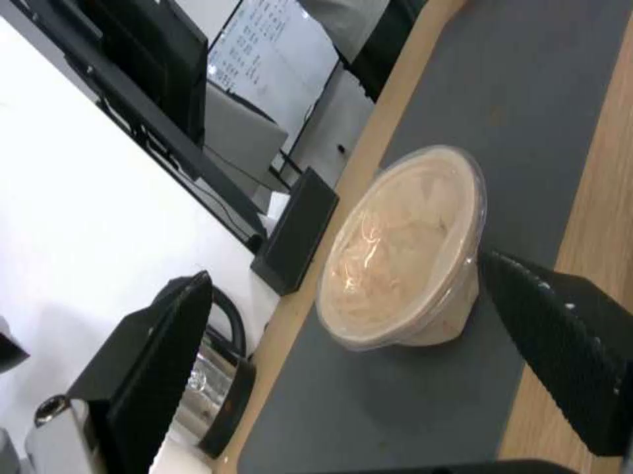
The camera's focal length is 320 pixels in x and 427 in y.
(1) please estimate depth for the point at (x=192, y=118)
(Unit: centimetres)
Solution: 89.6 centimetres
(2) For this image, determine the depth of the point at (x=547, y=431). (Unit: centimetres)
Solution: 16.4 centimetres
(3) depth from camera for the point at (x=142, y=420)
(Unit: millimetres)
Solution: 78 millimetres
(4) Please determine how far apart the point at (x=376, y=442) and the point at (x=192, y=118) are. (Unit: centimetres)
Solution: 84.2 centimetres
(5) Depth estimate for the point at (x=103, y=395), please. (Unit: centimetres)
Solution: 6.9 centimetres
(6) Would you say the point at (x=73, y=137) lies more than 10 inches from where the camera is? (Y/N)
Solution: Y
